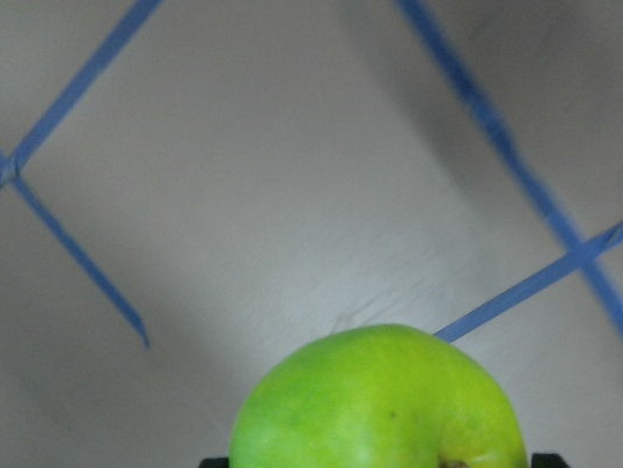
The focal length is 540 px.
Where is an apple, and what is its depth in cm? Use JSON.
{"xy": [378, 443], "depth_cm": 12.5}
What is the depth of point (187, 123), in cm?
29.8
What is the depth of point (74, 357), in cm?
37.6
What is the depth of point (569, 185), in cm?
26.6
